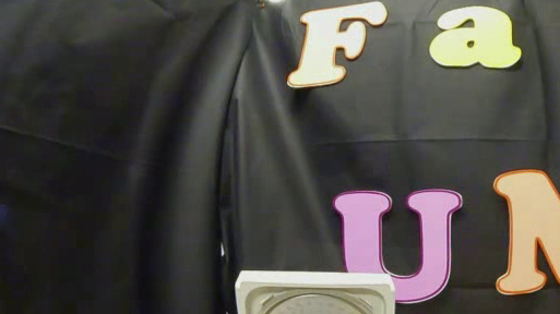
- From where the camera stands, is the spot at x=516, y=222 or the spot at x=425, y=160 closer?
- The spot at x=516, y=222 is in front.
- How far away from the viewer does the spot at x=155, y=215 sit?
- I'd say 77.1 cm.
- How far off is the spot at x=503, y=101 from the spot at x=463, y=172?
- That's roughly 23.1 cm.
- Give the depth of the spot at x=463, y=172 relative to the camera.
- I'd estimate 71.4 cm.
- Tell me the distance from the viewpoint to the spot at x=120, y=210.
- Estimated at 67.1 cm.
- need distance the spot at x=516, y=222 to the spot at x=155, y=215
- Close to 82.2 cm.
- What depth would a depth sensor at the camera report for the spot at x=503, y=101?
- Looks like 70.4 cm.
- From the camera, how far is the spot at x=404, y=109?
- Roughly 83.7 cm.
